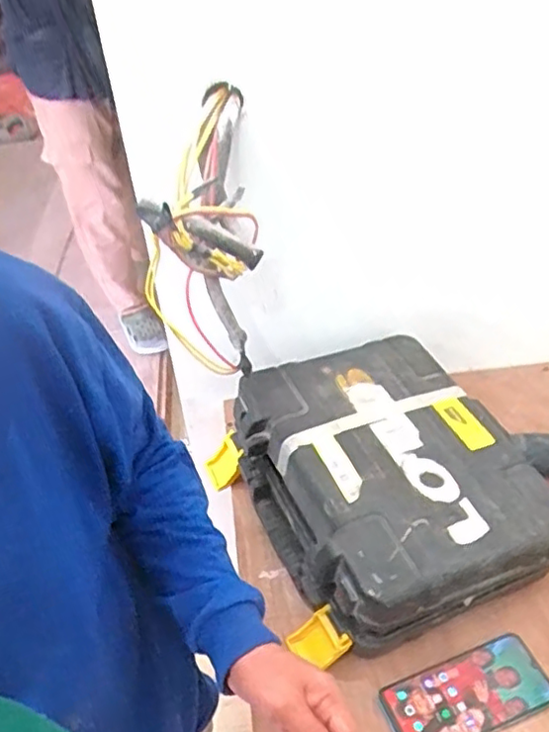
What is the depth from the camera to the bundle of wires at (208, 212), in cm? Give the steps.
Edges: (208, 87), (235, 372)
Physical size across the view ≈ 27.4 cm
Apparent size = √((235 - 208)² + (372 - 87)²) = 286 px
Focal length ≈ 640 px
Depth = focal length × physical size / apparent size = 640 × 27.4 / 286 = 61.3 cm
